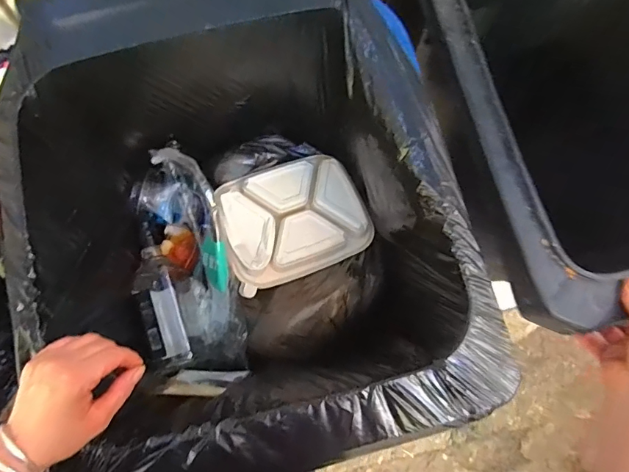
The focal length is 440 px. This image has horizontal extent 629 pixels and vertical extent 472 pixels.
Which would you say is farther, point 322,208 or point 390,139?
point 322,208

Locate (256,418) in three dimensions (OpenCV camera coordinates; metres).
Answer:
(-0.056, 0.170, 0.411)

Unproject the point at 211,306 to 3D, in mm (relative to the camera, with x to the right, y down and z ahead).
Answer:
(-170, 115, 711)

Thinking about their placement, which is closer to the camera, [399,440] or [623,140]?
[399,440]

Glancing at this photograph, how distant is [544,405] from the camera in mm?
1342

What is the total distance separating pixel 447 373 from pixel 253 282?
12.34 inches

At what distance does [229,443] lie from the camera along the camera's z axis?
1.323 ft

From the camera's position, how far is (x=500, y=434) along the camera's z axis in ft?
4.20

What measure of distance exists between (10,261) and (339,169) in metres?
0.46

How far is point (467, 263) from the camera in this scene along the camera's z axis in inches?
17.39

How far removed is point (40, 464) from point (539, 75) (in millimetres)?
881

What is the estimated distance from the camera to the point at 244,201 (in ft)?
2.17

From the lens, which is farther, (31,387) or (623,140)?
(623,140)

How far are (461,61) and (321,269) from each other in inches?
13.52

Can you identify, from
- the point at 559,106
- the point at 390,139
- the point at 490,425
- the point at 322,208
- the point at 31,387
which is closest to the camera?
the point at 31,387

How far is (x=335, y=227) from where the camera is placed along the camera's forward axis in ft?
2.17

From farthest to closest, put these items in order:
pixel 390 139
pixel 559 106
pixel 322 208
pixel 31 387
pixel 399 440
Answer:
pixel 559 106
pixel 322 208
pixel 390 139
pixel 399 440
pixel 31 387

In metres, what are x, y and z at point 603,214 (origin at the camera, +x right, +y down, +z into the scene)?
(0.477, -0.036, 0.757)

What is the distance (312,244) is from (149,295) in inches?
10.02

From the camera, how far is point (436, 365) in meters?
0.43

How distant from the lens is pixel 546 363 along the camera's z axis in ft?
4.23

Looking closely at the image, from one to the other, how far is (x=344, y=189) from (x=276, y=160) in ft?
0.42

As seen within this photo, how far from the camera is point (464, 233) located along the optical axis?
1.474 feet
